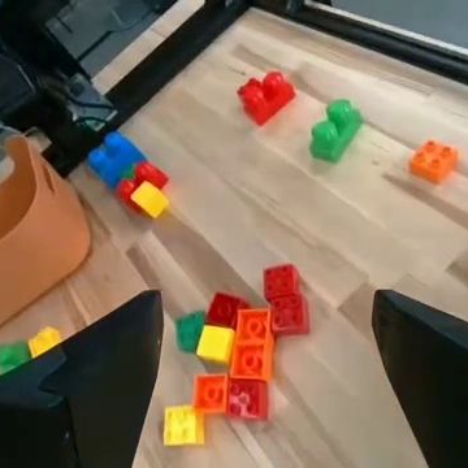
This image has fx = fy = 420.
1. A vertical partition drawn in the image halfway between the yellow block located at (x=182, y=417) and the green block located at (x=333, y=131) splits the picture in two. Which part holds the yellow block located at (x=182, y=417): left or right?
Left
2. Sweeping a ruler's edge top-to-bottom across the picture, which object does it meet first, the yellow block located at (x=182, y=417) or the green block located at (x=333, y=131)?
The green block
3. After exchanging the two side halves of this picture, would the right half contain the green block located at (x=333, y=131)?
No
